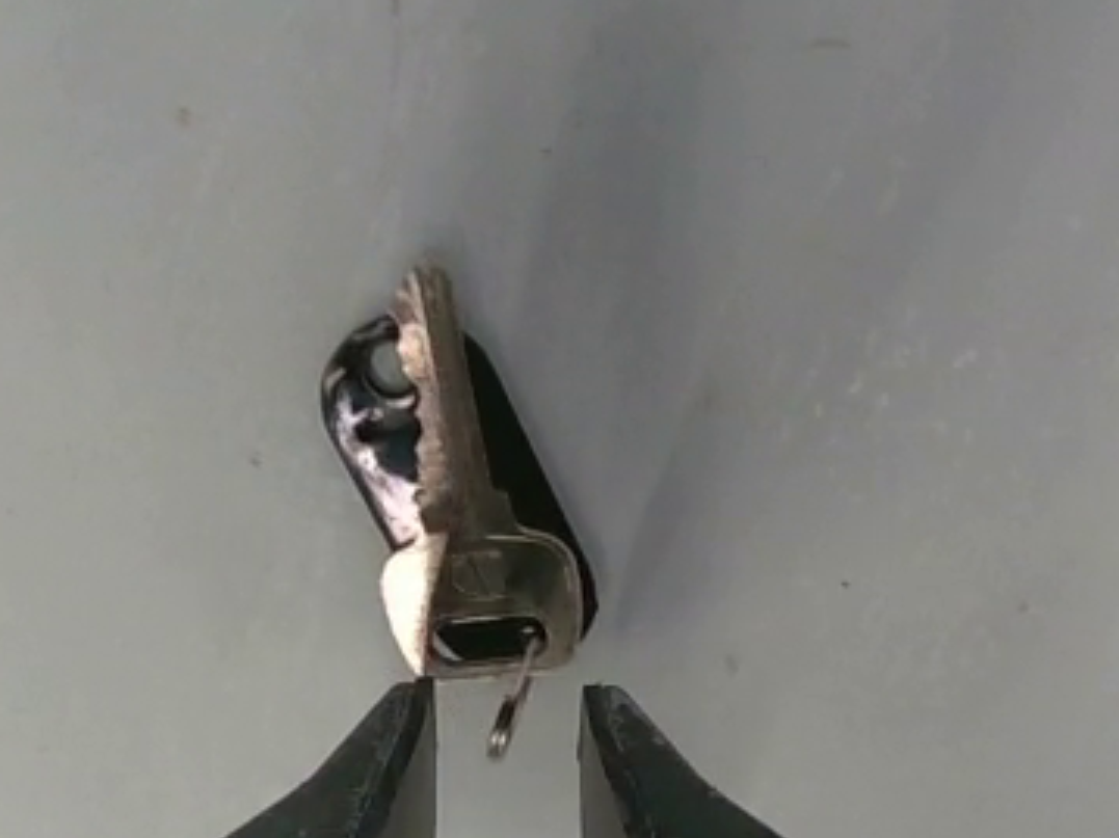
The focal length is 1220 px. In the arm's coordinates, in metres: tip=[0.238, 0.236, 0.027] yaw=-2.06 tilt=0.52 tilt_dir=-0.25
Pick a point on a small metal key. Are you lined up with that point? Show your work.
Small metal key: at (484, 580)
Going straight down, the gripper lands at: (516, 679)
Gap right in the image ≈ -0.004 m
Gap up in the image ≈ 0.014 m
Image right, in the arm's axes = (cos(yaw), sin(yaw)) = (cos(-2.06), sin(-2.06)) = (-0.470, -0.883)
Image up, in the arm's axes = (-sin(yaw), cos(yaw)) = (0.883, -0.470)
Move = gap right · image right + gap up · image up = -0.004 · (-0.470, -0.883) + 0.014 · (0.883, -0.470) = (0.014, -0.003) m
Goal = tip + move = (0.238, 0.236) + (0.014, -0.003) = (0.252, 0.233) m
Distance to move = √(0.014² + (-0.003)²) = 0.014 m
Lined up (within 0.02 m)? 0.014 < 0.02, so yes
